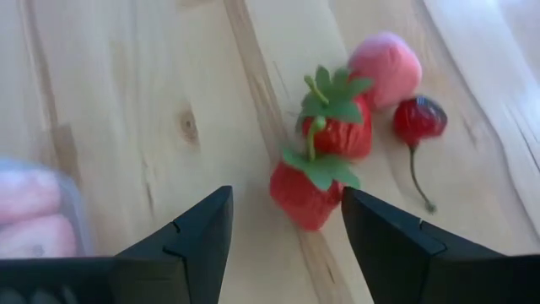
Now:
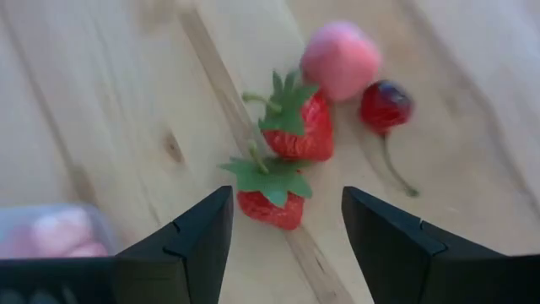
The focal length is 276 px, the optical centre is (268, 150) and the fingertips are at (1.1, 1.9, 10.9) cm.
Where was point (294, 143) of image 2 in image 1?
[347, 132]
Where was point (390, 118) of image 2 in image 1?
[424, 130]
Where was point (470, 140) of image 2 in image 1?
[486, 168]
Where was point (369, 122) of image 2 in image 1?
[401, 133]
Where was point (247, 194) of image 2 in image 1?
[285, 178]
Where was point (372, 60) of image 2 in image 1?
[418, 70]
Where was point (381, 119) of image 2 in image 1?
[415, 130]
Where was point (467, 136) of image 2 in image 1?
[483, 164]
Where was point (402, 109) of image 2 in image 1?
[437, 121]
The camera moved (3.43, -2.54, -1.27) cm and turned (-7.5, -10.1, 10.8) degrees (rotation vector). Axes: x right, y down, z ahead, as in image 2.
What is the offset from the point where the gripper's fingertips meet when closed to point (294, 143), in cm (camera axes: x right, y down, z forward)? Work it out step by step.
Same point in image 1: (347, 132)
Lens distortion: small
Without the rotation = (347, 132) rotated by (7.5, 10.1, -10.8) degrees = (396, 72)
Shift in x = 396 - 294 = 102 px
Pixels from centre = 396 - 268 = 128 px
Depth = (focal length * move right - pixels from centre * move ahead) / shift = (276 * 3.43 - 128 * (-1.27)) / 102 = (946.68 - (-162.56)) / 102 = 1109.24 / 102 = 10.9 cm
Right of the camera = (x - centre x) * depth / focal length = (294 - 268) * 10.9 / 276 = 1.0 cm
Down from the camera = (y - centre y) * depth / focal length = (143 - 150) * 10.9 / 276 = -0.3 cm
From the fingertips = (right, down, depth) - fingertips = (1.0, -0.3, 10.9) - (1.1, 1.9, 10.9) = (-0.1, -2.2, 0.0) cm
Between the fingers? no
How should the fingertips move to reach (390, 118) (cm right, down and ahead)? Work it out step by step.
Same point in image 1: (424, 130)
Lens distortion: small
Without the rotation = (424, 130) rotated by (7.5, 10.1, -10.8) degrees = (490, 49)
Shift in x = 490 - 390 = 100 px
Pixels from centre = 490 - 268 = 222 px
Depth = (focal length * move right - pixels from centre * move ahead) / shift = (276 * 3.43 - 222 * (-1.27)) / 100 = (946.68 - (-281.94)) / 100 = 1228.62 / 100 = 12.3 cm
Right of the camera = (x - centre x) * depth / focal length = (390 - 268) * 12.3 / 276 = 5.4 cm
Down from the camera = (y - centre y) * depth / focal length = (118 - 150) * 12.3 / 276 = -1.4 cm
From the fingertips = (right, down, depth) - fingertips = (5.4, -1.4, 12.3) - (1.1, 1.9, 10.9) = (4.3, -3.3, 1.4) cm
Between the fingers? no
